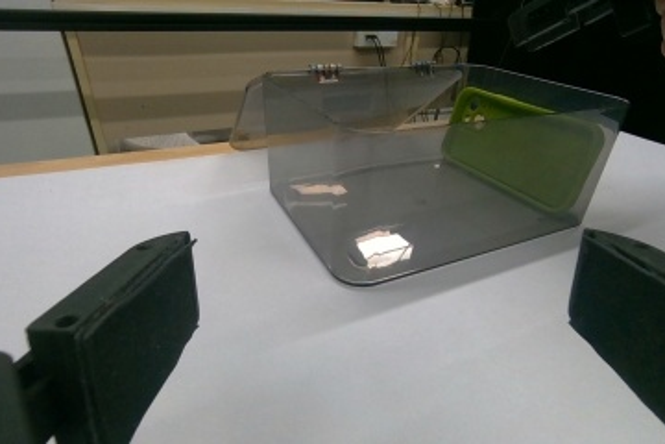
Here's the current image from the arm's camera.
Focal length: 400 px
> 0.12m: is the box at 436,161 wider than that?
Yes
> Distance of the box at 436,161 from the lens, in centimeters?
Approx. 22.0cm
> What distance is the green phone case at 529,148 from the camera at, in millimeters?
Approx. 248mm
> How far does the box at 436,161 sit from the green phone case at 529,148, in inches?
Approx. 2.8in
